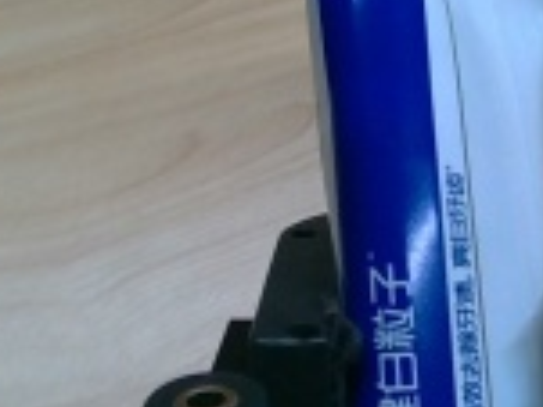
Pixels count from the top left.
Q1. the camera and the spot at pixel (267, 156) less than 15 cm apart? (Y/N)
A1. N

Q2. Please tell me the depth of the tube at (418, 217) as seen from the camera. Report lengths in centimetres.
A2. 8 cm

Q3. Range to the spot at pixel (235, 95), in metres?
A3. 0.28 m

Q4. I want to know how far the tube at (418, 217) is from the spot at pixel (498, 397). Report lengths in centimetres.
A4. 2 cm

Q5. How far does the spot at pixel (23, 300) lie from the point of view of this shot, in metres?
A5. 0.24 m

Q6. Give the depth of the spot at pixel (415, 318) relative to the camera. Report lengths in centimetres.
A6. 8 cm

